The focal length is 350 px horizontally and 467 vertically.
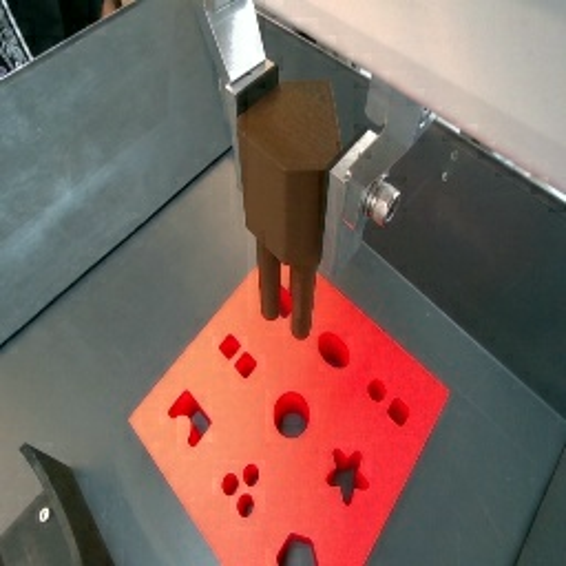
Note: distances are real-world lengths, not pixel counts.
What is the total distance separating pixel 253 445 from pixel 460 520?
8.34 inches

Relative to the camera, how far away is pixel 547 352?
1.144 ft

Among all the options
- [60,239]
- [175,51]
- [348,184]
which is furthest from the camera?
[175,51]

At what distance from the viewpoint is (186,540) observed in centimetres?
34.0

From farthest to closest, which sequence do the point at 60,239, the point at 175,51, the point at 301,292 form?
1. the point at 175,51
2. the point at 60,239
3. the point at 301,292

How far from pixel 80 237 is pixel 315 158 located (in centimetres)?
46.1

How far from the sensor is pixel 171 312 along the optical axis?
452mm

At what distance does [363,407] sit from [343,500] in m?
0.069

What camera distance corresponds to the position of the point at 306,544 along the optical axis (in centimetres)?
32.4

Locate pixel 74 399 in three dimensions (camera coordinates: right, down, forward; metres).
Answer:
(-0.242, 0.104, 0.408)

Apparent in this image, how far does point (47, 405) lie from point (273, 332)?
0.279 m

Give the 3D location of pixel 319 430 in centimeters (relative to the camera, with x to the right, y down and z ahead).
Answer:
(4.1, 10.6, 33.0)

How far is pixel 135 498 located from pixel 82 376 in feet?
0.449

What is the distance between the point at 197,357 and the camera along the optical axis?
1.212 feet

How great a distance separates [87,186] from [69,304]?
0.410ft

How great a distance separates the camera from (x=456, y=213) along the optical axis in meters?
0.349

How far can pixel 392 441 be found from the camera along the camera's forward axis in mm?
323

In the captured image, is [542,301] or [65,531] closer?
[65,531]

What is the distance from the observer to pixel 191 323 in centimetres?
44.3

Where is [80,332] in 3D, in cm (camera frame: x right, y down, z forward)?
(-25.5, 4.9, 44.5)

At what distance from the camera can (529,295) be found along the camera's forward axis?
0.334 meters

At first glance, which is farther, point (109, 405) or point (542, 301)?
point (109, 405)

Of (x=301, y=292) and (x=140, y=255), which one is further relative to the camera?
(x=140, y=255)
